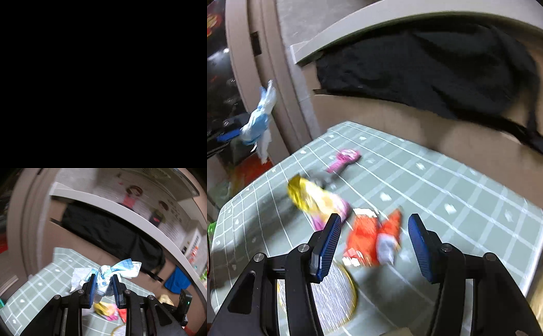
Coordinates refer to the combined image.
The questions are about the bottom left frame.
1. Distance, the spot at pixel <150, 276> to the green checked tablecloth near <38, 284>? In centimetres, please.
I'd say 55.5 cm.
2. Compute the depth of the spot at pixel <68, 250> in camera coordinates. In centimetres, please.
43.4 cm.
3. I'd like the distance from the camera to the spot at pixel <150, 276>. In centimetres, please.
That's 41.3 cm.
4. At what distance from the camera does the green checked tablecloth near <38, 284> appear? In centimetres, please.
18.9 cm or so.
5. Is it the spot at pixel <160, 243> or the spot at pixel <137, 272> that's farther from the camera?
The spot at pixel <160, 243> is further away.
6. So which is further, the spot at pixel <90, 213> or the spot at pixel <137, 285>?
The spot at pixel <137, 285> is the more distant one.
